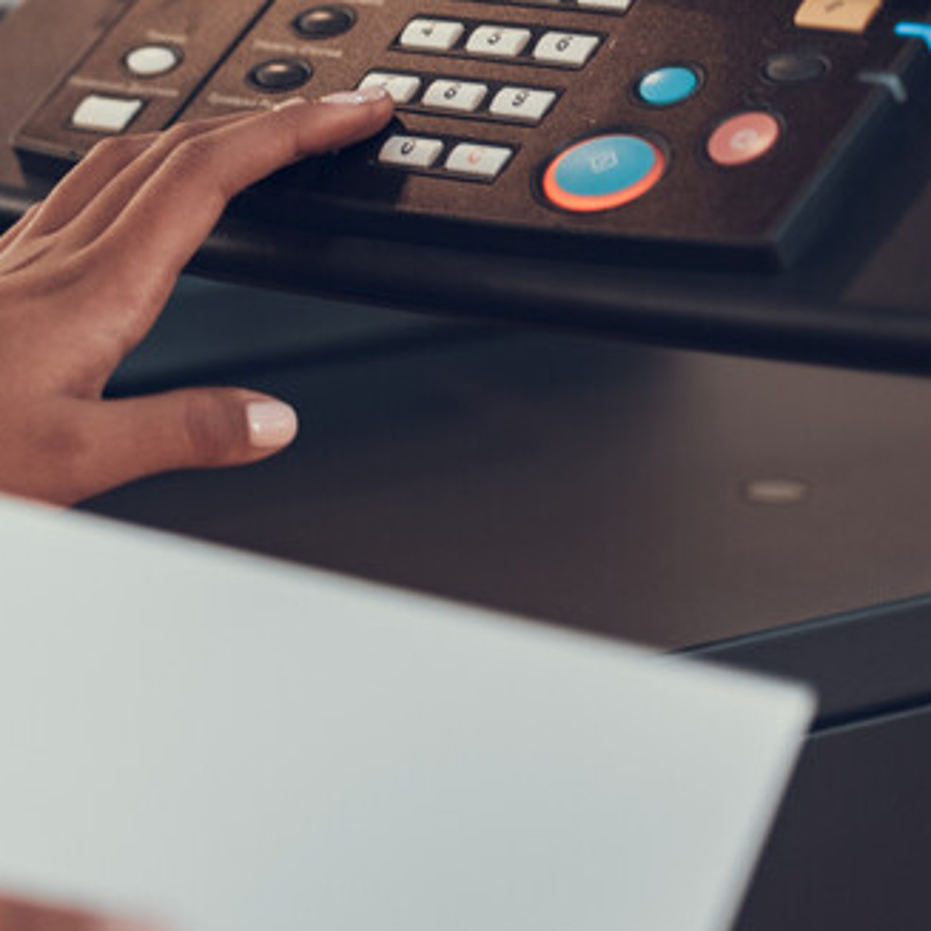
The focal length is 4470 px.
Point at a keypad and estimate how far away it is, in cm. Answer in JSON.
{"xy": [519, 78], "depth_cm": 125.4}
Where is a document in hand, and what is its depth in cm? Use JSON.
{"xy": [246, 809], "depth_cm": 99.3}
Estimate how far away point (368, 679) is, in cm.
102.1
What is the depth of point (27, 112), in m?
1.342
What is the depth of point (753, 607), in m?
1.248
